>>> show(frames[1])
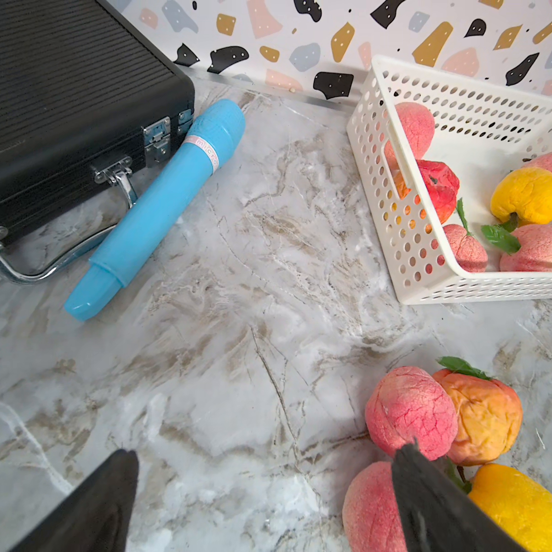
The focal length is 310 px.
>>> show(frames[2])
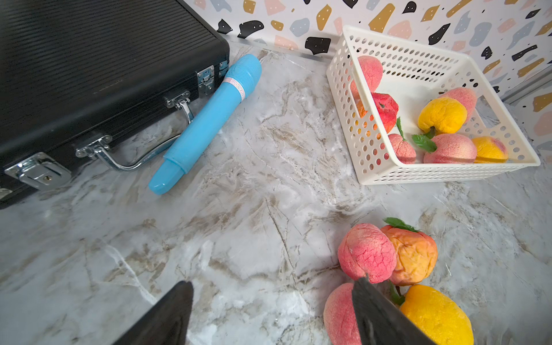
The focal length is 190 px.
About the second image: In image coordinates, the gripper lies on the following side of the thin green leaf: left.
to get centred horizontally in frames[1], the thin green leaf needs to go left.
